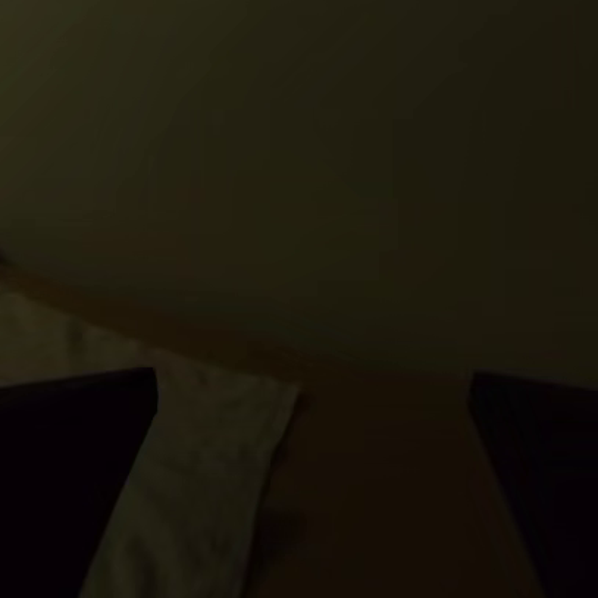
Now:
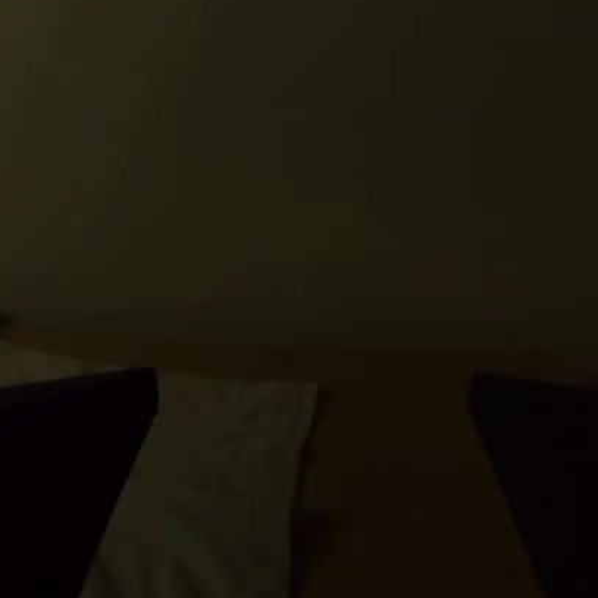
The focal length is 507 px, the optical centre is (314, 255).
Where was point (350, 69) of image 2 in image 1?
[393, 85]
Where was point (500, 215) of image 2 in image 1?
[507, 258]
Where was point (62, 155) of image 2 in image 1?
[90, 107]
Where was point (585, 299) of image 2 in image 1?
[571, 356]
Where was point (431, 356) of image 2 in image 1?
[412, 381]
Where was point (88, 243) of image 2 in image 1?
[98, 200]
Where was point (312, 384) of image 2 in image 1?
[293, 385]
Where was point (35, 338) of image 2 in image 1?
[26, 283]
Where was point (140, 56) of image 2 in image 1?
[189, 27]
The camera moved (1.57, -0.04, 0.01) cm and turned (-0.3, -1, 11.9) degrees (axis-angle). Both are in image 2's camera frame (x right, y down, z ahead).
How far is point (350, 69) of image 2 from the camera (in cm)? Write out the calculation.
Match in image 1: (393, 85)
Lens distortion: too large to triangulate
Depth ≈ 54.0 cm
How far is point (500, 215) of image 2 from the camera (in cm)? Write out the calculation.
Match in image 1: (507, 258)
Lens distortion: too large to triangulate
Depth ≈ 57.4 cm
